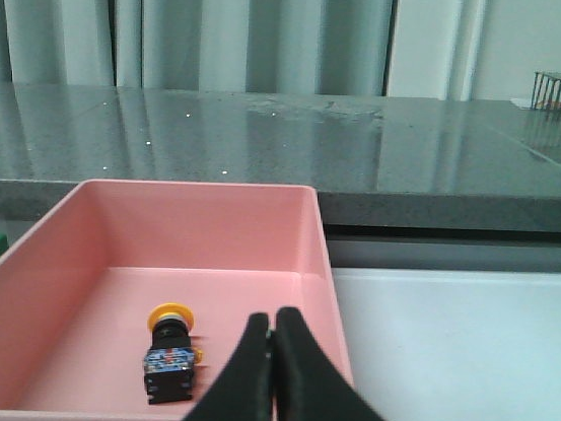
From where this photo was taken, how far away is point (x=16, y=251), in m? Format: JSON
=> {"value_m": 0.373}
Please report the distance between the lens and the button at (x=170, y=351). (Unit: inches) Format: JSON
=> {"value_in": 14.9}
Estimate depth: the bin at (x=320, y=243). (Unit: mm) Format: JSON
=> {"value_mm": 411}
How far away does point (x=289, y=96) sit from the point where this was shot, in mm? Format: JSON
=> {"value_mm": 1094}
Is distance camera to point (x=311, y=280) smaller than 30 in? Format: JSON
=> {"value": true}
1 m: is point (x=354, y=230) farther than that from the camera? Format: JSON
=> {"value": false}
